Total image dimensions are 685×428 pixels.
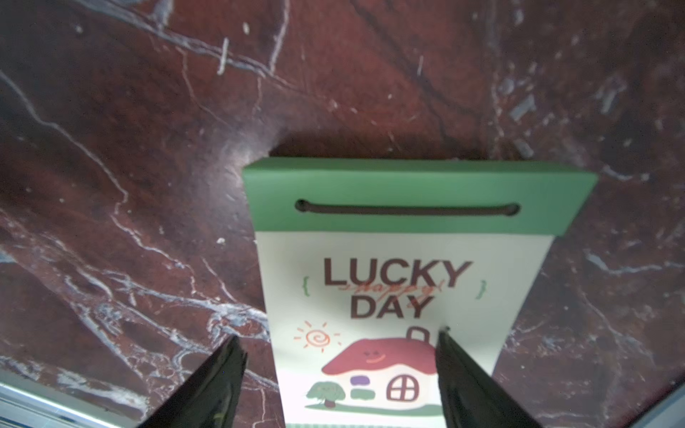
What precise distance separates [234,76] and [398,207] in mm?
61

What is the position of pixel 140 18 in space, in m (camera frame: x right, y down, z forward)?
(-0.055, -0.050, 0.068)

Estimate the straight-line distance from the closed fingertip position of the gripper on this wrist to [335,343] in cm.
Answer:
0.2

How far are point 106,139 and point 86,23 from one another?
31mm

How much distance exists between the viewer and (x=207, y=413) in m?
0.07

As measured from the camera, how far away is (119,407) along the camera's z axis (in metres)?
0.15

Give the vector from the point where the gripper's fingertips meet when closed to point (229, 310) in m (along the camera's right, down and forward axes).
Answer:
(-0.051, -0.007, 0.018)

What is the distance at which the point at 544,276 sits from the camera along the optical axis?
0.318 ft

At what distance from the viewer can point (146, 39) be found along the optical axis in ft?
0.23

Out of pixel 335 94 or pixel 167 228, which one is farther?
pixel 167 228

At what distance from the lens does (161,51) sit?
0.07 metres

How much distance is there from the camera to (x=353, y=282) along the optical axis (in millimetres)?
82

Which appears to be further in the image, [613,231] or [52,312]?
[52,312]

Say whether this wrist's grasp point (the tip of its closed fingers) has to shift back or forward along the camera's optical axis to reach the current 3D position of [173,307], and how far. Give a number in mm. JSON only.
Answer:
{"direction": "forward", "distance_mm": 19}

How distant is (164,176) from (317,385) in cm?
10.2

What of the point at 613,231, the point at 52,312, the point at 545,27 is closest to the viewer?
the point at 545,27

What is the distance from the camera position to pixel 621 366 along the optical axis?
0.383 feet

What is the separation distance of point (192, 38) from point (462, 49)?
0.08 metres

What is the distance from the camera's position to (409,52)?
6.8cm

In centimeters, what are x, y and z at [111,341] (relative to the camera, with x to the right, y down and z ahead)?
(-11.8, 6.4, 12.6)

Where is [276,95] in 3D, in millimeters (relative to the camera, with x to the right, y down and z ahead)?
(-18, -33, 74)

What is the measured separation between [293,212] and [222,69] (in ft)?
0.15

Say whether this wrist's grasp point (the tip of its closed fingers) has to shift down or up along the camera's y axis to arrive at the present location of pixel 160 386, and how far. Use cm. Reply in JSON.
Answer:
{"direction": "down", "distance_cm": 4.6}

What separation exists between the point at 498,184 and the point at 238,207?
0.08 metres

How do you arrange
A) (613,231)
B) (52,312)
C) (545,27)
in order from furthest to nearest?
1. (52,312)
2. (613,231)
3. (545,27)

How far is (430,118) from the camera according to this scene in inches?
2.94

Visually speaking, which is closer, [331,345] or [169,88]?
[169,88]
